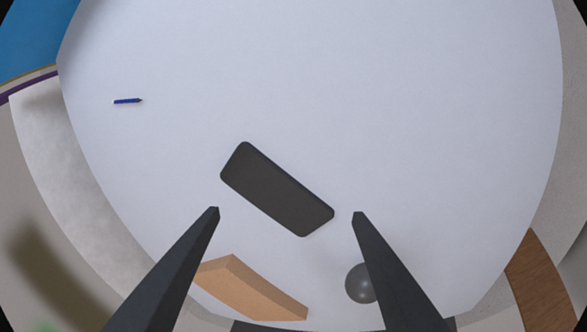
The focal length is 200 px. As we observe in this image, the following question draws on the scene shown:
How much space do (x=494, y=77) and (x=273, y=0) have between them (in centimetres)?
23.6

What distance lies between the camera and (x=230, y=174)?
235 mm

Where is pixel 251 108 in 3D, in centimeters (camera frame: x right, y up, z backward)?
(-4.3, 5.8, -19.8)

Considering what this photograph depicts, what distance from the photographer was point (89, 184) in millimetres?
433

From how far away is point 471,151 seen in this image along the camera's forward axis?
0.17 m

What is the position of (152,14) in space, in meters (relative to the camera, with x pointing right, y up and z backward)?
(-0.176, 0.189, -0.157)

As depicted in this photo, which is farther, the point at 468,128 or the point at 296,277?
the point at 296,277

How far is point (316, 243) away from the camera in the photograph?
0.28 metres

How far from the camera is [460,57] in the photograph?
0.13 m

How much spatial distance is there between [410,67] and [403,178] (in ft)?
0.39

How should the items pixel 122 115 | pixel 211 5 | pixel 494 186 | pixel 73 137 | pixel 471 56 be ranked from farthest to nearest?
1. pixel 73 137
2. pixel 122 115
3. pixel 494 186
4. pixel 211 5
5. pixel 471 56

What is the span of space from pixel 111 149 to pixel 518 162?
0.68 m

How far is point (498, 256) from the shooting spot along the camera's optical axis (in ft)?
0.74

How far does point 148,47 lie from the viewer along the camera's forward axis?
18.0cm

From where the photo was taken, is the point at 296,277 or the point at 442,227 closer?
the point at 442,227

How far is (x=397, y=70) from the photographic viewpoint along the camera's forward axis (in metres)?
0.15

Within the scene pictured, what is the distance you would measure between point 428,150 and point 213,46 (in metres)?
0.25

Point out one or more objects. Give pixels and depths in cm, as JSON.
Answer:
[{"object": "pen", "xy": [126, 101], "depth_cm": 21.8}, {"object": "box", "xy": [247, 291], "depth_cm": 33.9}, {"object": "phone", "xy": [275, 191], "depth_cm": 23.2}, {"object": "ball", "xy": [360, 285], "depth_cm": 22.9}]
